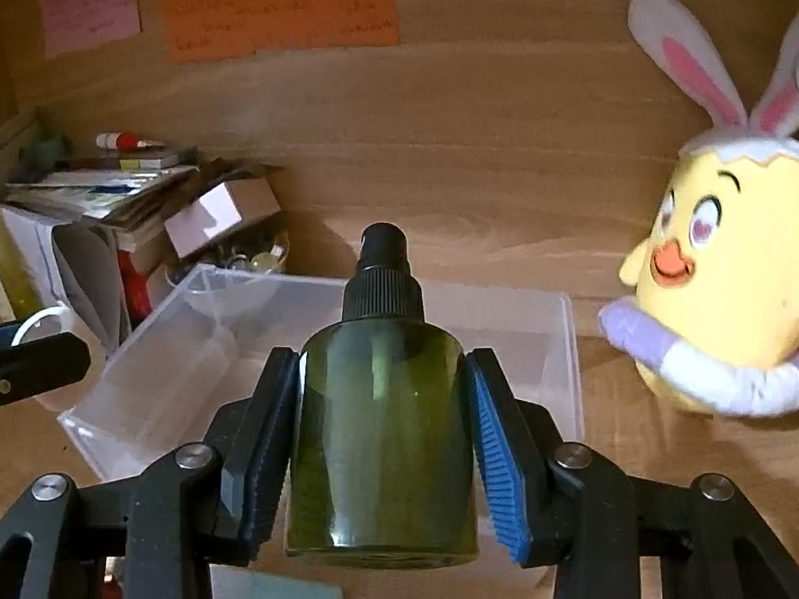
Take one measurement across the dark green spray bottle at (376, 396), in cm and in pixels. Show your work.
True size: about 3.6 cm
Endpoints: (300, 396), (466, 396)
Size in pixels = 466 - 300 = 166 px
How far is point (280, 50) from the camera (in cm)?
37.3
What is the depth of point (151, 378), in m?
0.285
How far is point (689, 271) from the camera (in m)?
0.239
